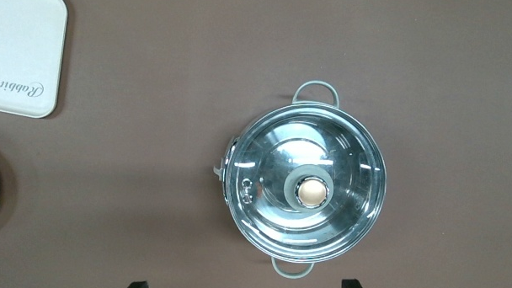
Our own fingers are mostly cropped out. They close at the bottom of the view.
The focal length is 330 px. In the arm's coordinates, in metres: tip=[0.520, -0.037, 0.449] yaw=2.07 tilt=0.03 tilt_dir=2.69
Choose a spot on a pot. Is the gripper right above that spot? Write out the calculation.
Pot: pixel (301, 174)
Where the gripper would land: (253, 178)
Error right in the image ~ 0.069 m
Error up in the image ~ 0.019 m
Image right, in the arm's axes = (cos(yaw), sin(yaw)) = (cos(2.07), sin(2.07)) = (-0.479, 0.878)
Image up, in the arm's axes = (-sin(yaw), cos(yaw)) = (-0.878, -0.479)
Move = error right * image right + error up * image up = 0.069 * (-0.479, 0.878) + 0.019 * (-0.878, -0.479) = (-0.050, 0.051) m
Goal = tip + move = (0.520, -0.037) + (-0.050, 0.051) = (0.470, 0.014) m
Distance to move = sqrt((-0.050)**2 + 0.051**2) = 0.071 m
Lined up (within 0.02 m)? 0.071 >= 0.02, so no
